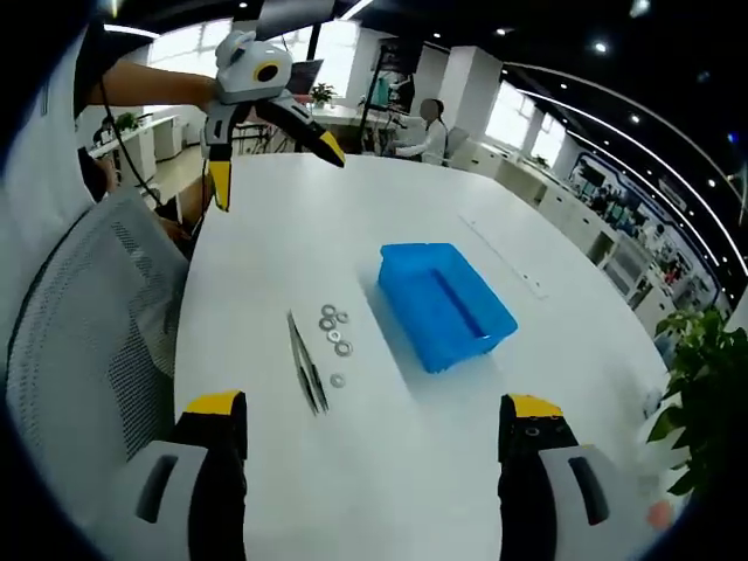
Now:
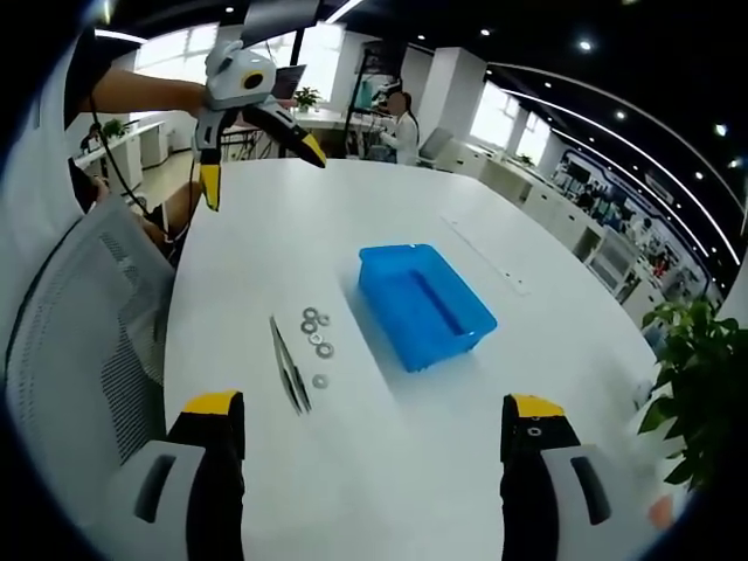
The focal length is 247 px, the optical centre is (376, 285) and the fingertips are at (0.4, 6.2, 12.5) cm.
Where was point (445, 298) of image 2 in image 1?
[466, 298]
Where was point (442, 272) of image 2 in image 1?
[462, 272]
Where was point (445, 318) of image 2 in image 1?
[465, 319]
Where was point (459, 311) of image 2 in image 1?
[480, 312]
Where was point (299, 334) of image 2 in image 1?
[317, 331]
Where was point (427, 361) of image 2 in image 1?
[446, 362]
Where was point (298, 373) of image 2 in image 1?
[316, 371]
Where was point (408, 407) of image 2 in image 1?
[426, 409]
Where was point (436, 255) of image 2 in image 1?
[457, 254]
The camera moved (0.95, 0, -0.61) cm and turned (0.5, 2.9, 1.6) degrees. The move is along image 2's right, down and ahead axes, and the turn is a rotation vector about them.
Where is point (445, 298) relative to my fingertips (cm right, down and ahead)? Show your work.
Match in image 1: (466, 298)
Lens distortion: small
With the camera's turn undone = (466, 298) rotated by (-0.5, -2.9, -1.6) degrees = (452, 298)
Shift in x = 452 - 445 = 7 px, too small to triangulate
Depth ≈ 34.6 cm
Right of the camera ≈ 9.9 cm
Down from the camera ≈ 1.9 cm
From the fingertips = (right, down, depth) - fingertips = (9.9, 1.9, 34.6) - (0.4, 6.2, 12.5) = (9.5, -4.3, 22.1) cm
Would the fingertips close on that exact spot? no
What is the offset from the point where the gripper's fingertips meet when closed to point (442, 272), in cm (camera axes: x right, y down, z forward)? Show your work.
Match in image 1: (462, 272)
Lens distortion: small
With the camera's turn undone = (462, 272) rotated by (-0.5, -2.9, -1.6) degrees = (448, 272)
Shift in x = 448 - 442 = 6 px, too small to triangulate
Depth ≈ 34.9 cm
Right of the camera ≈ 9.5 cm
Down from the camera ≈ -1.8 cm
From the fingertips = (right, down, depth) - fingertips = (9.5, -1.8, 34.9) - (0.4, 6.2, 12.5) = (9.1, -8.0, 22.4) cm
Would the fingertips close on that exact spot? no
